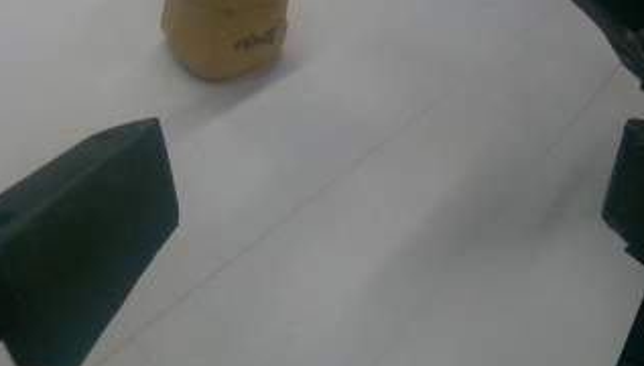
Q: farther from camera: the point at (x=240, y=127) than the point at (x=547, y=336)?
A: Yes.
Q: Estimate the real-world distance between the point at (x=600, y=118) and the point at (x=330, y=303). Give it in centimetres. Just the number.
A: 30.9
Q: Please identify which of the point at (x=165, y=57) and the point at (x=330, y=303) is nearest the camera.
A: point at (x=330, y=303)
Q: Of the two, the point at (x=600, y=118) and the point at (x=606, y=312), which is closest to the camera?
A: point at (x=606, y=312)
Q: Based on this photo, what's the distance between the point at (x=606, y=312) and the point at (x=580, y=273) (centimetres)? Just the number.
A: 2.8
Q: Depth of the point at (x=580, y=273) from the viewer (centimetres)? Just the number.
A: 28.4
